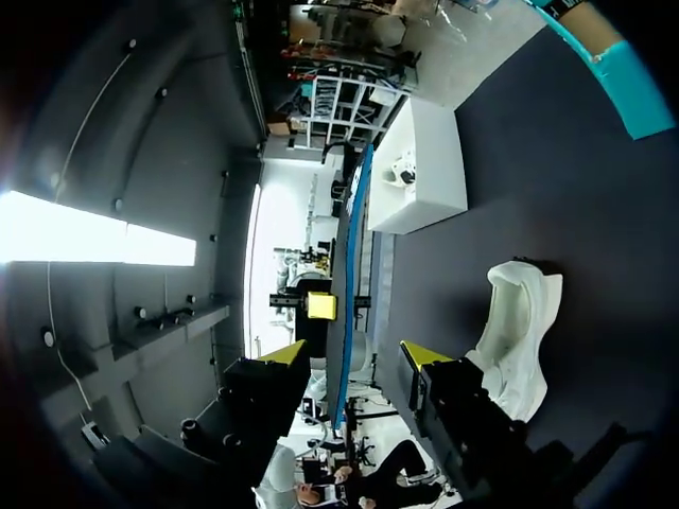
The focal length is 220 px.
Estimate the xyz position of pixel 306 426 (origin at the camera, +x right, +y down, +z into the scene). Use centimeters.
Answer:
(-117.5, 402.4, 421.7)

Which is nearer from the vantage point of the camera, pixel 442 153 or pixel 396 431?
pixel 442 153

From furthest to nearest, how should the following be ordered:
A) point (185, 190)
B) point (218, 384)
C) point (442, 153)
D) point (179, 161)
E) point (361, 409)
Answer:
point (218, 384) > point (361, 409) > point (185, 190) > point (179, 161) > point (442, 153)

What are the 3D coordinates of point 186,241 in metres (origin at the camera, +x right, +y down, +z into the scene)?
(-1.777, -0.209, 1.857)

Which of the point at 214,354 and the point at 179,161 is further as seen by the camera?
the point at 214,354

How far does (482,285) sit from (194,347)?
4.811 meters

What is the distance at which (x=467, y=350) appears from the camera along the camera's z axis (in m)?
0.415

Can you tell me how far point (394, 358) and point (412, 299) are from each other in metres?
0.277

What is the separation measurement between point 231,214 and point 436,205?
5002 millimetres

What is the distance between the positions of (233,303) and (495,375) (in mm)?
5180

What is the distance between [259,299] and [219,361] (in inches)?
77.70

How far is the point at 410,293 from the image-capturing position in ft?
2.427

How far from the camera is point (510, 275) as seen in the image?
0.223m

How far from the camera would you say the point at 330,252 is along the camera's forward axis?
12.976 ft

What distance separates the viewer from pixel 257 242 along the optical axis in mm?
4642

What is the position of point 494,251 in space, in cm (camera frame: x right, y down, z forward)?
(27.1, -1.8, 37.0)

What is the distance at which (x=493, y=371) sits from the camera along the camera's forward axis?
0.197 m

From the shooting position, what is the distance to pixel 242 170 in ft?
14.476

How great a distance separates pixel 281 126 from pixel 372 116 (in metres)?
1.925

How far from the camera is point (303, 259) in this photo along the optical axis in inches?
66.59

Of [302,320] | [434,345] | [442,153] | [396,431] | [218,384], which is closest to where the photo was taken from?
[302,320]

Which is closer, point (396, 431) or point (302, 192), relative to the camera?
point (396, 431)

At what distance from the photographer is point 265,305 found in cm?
464.8
